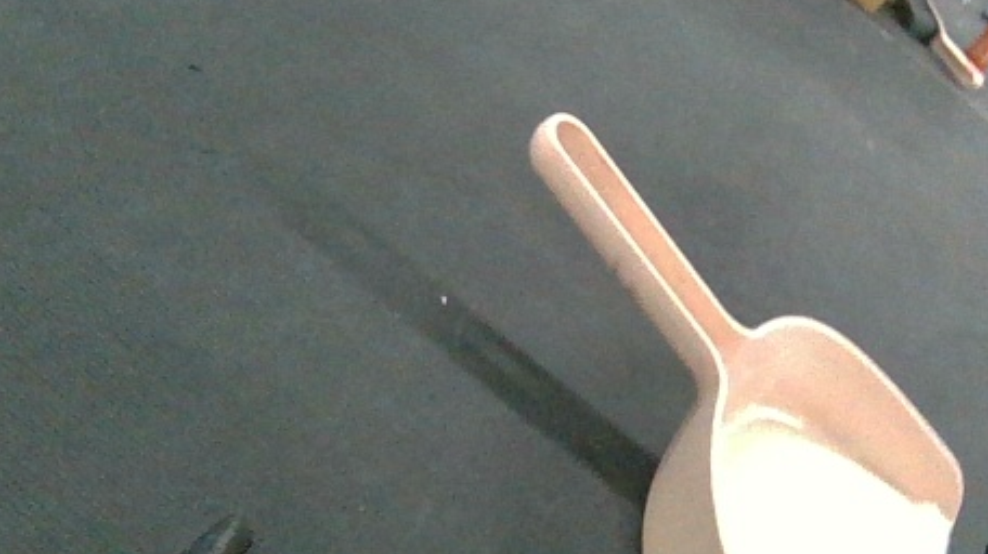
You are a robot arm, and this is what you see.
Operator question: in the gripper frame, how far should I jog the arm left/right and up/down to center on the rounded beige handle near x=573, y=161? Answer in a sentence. In the gripper's own frame, pointing the fingers straight at the rounded beige handle near x=573, y=161 calls for a shift of 0.1 in to the left and 2.2 in down.
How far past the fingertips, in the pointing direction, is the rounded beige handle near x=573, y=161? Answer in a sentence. The forward offset of the rounded beige handle near x=573, y=161 from the gripper's fingertips along the tool axis is 10.2 in.
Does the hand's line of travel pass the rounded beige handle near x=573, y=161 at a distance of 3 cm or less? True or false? False.
